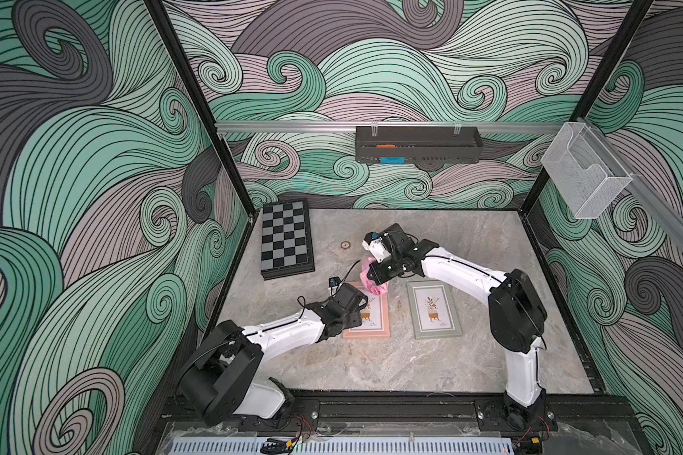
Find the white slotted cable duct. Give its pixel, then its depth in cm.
(243, 446), 71.1 cm
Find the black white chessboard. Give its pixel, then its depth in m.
(286, 245), 1.067 m
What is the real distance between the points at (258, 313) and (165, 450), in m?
0.379
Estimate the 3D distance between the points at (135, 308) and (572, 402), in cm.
113.3
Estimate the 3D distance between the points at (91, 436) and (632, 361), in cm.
125.9
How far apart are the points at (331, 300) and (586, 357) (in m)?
0.808
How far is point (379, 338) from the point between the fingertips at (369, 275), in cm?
19.4
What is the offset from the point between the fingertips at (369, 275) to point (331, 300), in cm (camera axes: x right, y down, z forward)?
-8.9, 3.3, -19.8
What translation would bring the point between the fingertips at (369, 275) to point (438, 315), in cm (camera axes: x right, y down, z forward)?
22.1, 12.9, 1.7
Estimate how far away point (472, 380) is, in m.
0.810
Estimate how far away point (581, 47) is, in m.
0.803
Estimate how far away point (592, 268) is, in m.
0.903
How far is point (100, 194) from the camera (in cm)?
59.0
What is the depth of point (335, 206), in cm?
124.8
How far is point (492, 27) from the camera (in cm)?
77.5
